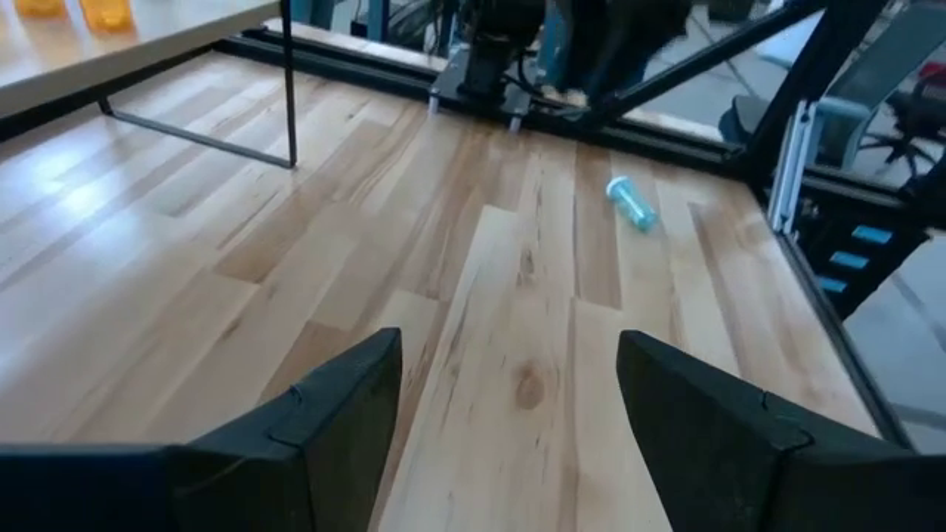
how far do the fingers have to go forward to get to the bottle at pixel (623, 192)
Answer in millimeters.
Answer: 404 mm
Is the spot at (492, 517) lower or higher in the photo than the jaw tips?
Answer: lower
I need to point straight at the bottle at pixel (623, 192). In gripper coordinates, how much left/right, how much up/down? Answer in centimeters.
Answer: 14 cm right, 4 cm down
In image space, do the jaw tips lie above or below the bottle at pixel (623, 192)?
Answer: below
